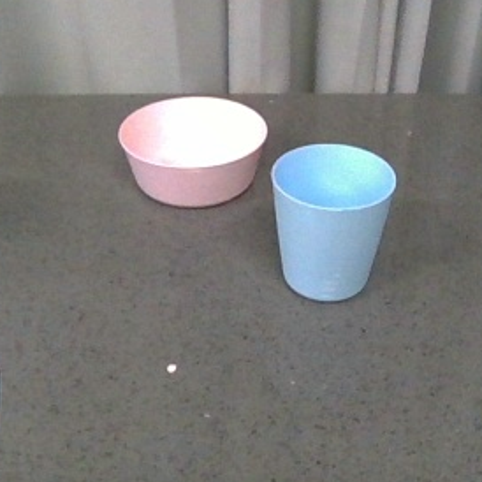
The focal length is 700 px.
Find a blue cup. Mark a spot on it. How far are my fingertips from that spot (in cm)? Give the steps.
Where the fingertips would meet: at (282, 366), depth: about 10.0 cm
Blue cup: at (335, 190), depth: about 48.0 cm
Forward = object depth - fingertip depth = 48.0 - 10.0 = 38.0 cm
Right of the fingertips: about 6.6 cm
Down from the fingertips: about -3.5 cm
Total distance = sqrt(forward^2 + right^2 + down^2) = sqrt(38.0^2 + 6.6^2 + (-3.5)^2) = 38.7 cm
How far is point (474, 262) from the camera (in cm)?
50.2
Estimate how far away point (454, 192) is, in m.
0.583
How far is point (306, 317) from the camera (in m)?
0.454
